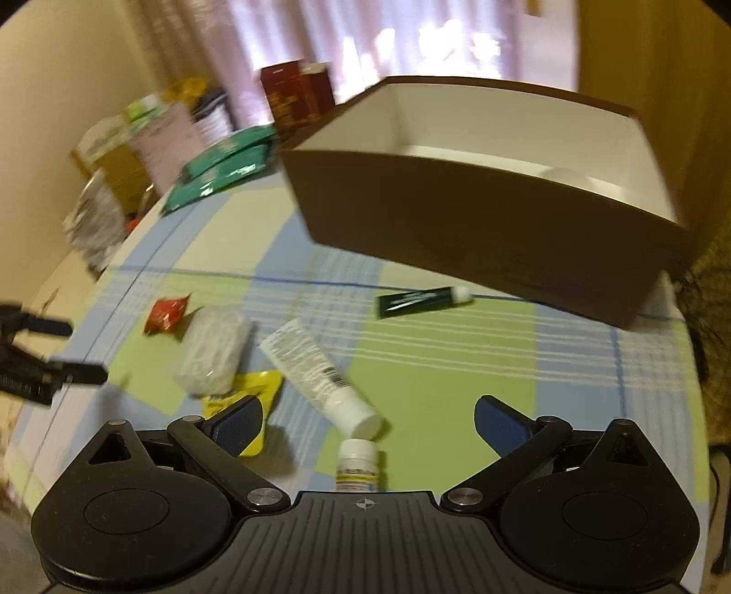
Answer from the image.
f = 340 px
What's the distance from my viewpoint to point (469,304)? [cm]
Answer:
Around 28.9 cm.
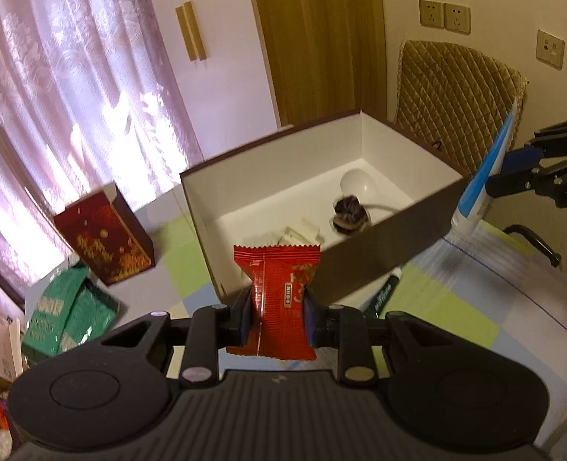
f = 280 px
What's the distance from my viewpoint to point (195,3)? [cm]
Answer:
Around 61.7 cm.
